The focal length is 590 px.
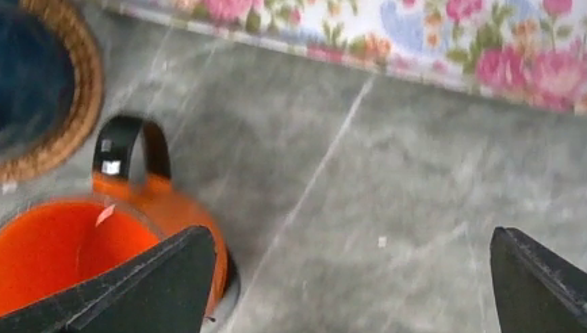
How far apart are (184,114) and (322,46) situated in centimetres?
8.2

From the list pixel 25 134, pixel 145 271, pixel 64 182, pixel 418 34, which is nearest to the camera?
pixel 145 271

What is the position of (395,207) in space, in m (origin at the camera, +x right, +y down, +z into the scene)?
(0.056, 0.022, 0.313)

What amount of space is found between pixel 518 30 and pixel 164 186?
0.20 meters

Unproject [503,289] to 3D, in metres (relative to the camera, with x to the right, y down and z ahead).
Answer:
(0.048, 0.028, 0.129)

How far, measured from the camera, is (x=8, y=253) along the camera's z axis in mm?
249

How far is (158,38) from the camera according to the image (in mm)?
323

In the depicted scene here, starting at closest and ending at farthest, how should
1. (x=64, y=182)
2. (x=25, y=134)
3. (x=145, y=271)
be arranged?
(x=145, y=271), (x=25, y=134), (x=64, y=182)

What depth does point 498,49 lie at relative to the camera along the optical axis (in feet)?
0.98

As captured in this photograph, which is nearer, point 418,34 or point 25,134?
point 25,134

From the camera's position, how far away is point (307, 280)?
0.32 meters

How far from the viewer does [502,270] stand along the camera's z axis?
131 mm

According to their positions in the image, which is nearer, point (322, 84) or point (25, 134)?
point (25, 134)

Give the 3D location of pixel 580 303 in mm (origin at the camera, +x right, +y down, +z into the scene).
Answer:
(44, 21, 85)

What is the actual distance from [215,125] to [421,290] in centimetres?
14.2

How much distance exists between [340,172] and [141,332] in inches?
8.48

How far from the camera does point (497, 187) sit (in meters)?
0.31

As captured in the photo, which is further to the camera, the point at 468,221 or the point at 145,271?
the point at 468,221

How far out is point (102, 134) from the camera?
249mm

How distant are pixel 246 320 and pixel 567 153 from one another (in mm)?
196

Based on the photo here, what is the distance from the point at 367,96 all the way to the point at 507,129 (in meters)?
0.08

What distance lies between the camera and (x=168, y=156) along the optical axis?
317mm

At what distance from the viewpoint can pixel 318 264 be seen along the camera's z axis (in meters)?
0.32
